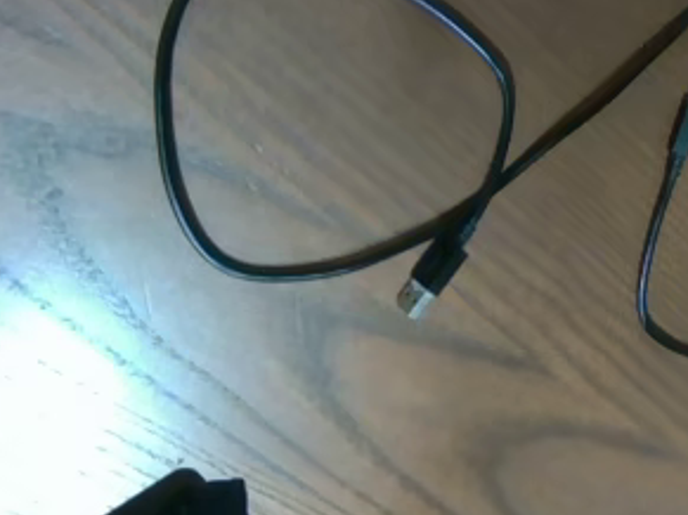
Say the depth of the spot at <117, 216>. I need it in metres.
0.288m.
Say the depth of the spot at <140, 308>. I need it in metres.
0.296m.
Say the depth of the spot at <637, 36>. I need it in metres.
0.294m.
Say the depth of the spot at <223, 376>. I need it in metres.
0.306m.
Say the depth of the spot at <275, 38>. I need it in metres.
0.280m.
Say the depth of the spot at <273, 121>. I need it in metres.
0.286m.
